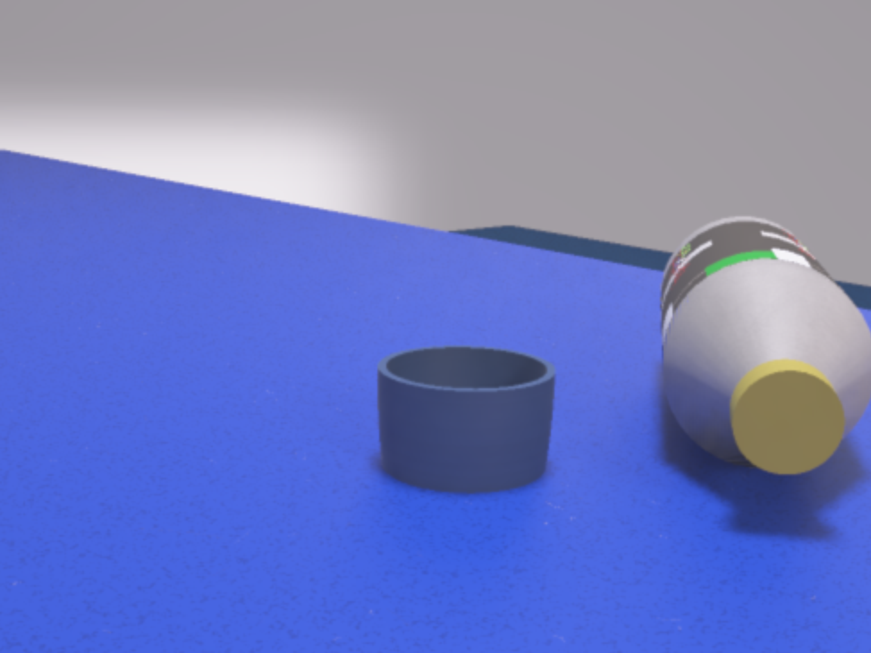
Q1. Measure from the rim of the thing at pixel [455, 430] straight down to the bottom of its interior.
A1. around 3 centimetres

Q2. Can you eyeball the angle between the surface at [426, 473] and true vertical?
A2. around 6°

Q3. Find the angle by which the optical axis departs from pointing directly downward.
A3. around 77°

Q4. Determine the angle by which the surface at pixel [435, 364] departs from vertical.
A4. around 0°

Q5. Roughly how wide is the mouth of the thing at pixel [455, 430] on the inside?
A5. around 5 centimetres

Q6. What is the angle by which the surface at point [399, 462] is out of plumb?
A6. around 6°

